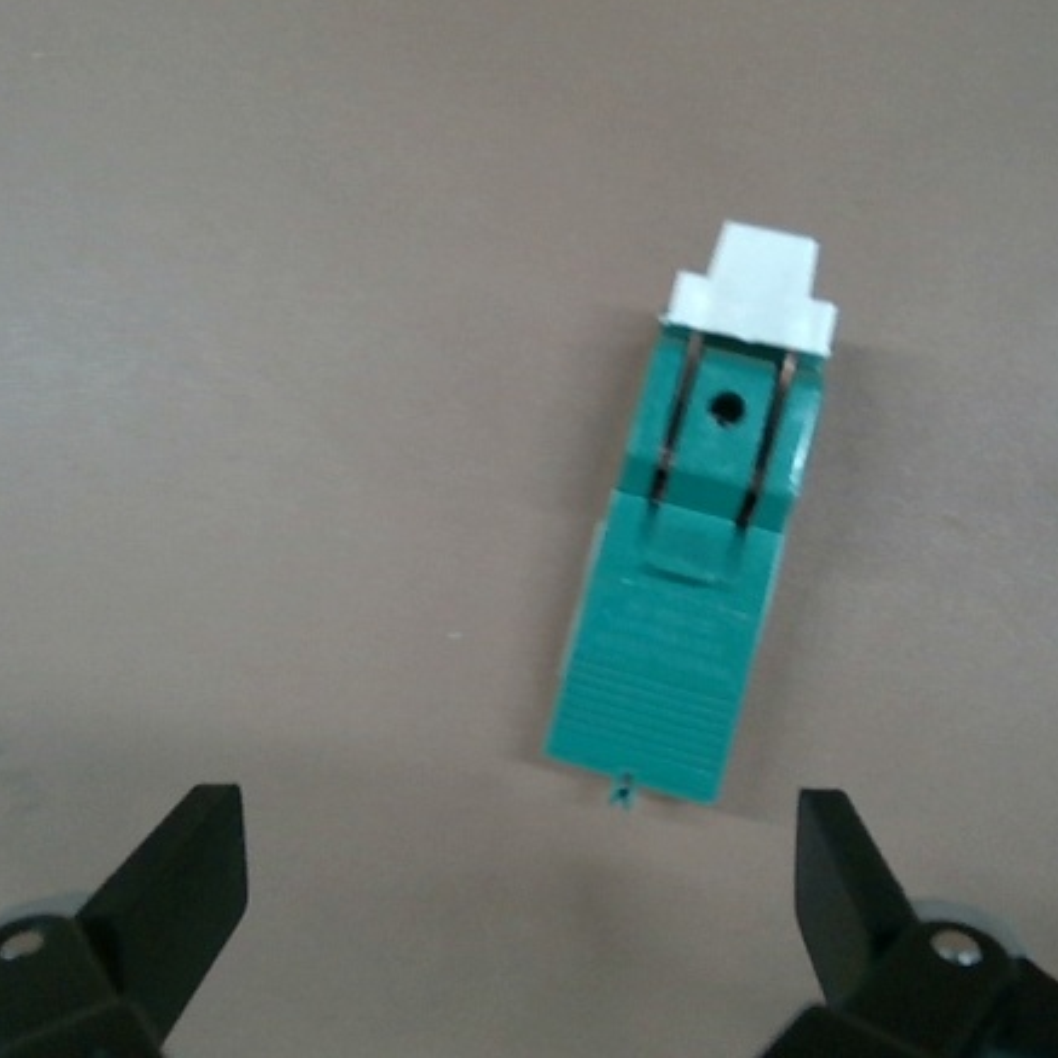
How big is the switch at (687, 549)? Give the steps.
Physical size ≈ 14.1 cm
Edges: (621, 800), (773, 232)
Size in the image = √((773 - 621)² + (800 - 232)²) = 588 px
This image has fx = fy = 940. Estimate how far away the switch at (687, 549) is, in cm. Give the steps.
Depth = focal length × physical size / size in the image = 940 × 14.1 / 588 = 22.5 cm
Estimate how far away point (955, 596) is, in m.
0.25
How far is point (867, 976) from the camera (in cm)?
10.3
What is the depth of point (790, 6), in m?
0.28
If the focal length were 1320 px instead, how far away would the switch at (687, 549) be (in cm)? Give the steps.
Depth = focal length × physical size / size in the image = 1320 × 14.1 / 588 = 31.7 cm
